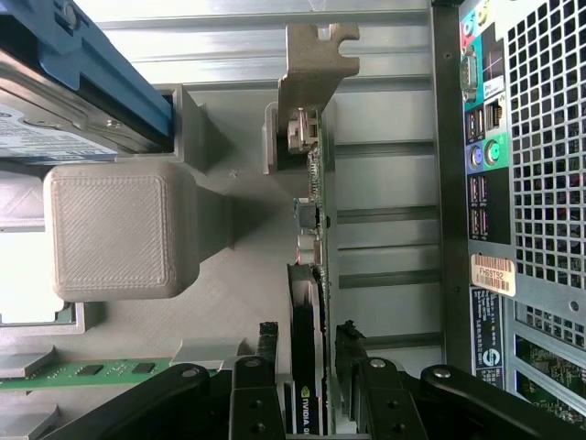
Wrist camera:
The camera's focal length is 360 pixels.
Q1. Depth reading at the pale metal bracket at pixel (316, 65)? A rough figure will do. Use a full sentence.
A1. The estimated depth of the pale metal bracket at pixel (316, 65) from the camera is 9cm.

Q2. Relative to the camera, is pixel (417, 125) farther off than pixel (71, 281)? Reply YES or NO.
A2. YES

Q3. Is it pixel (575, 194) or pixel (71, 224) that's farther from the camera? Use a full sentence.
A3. Looking at pixel (575, 194) and pixel (71, 224), the one further back is pixel (575, 194).

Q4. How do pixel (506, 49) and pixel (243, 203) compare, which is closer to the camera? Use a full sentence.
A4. Looking at pixel (506, 49) and pixel (243, 203), what sits nearer the lens is pixel (506, 49).

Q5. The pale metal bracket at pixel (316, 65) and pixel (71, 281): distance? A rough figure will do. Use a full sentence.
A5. The direct distance between the pale metal bracket at pixel (316, 65) and pixel (71, 281) works out to 8cm.

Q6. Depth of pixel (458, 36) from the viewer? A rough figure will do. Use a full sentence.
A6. Measured from the camera, pixel (458, 36) is 20cm away.

